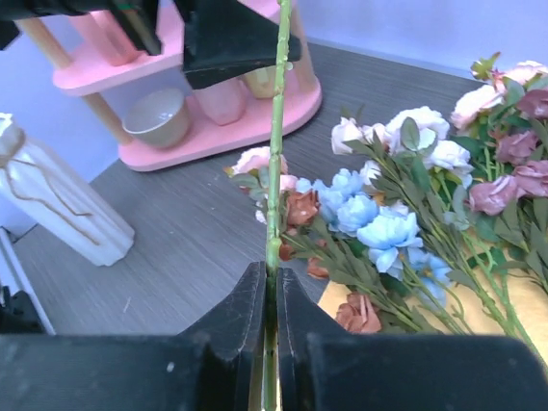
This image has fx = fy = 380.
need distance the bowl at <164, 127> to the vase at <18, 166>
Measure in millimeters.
231 mm
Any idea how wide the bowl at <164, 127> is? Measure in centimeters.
10.9 cm
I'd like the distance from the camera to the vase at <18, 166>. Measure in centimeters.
43.1 cm
